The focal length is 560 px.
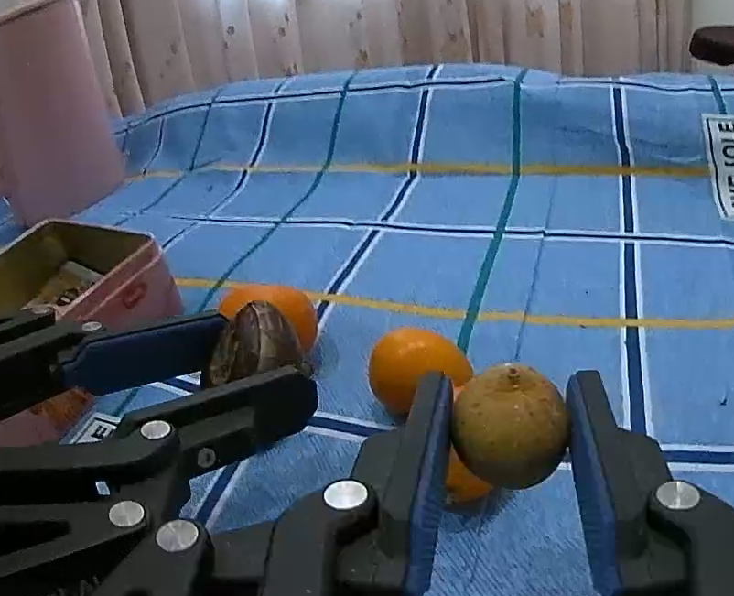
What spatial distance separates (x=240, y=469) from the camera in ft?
0.699

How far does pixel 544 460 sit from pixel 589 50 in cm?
205.0

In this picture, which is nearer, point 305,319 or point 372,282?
point 305,319

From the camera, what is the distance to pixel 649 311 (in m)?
0.233

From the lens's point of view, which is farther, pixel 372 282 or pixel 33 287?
pixel 33 287

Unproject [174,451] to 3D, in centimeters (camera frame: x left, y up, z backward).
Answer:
(4.2, -3.3, -11.2)

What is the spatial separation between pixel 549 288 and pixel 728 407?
111mm

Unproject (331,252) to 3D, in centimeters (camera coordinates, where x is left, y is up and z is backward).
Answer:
(2.1, 2.7, -33.7)

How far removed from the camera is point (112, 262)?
1.131 ft

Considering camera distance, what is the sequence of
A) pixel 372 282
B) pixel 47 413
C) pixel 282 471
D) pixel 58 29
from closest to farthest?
1. pixel 282 471
2. pixel 47 413
3. pixel 372 282
4. pixel 58 29

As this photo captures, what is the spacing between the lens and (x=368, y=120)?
44.0 cm

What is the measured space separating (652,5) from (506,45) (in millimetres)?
827

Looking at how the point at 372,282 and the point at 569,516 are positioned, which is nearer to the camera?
the point at 569,516

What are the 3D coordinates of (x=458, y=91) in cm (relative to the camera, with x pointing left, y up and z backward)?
(-6.6, 15.9, -40.9)

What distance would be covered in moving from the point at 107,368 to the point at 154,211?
0.332 m

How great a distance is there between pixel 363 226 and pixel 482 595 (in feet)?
0.814

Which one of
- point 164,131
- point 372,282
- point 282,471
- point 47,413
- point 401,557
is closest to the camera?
point 401,557

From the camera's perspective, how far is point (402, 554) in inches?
2.94

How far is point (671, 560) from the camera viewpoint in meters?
0.064

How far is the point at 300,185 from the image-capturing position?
43.4 centimetres

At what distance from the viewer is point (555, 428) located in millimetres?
103

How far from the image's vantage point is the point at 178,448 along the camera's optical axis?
0.115 meters

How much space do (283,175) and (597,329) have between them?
11.77 inches
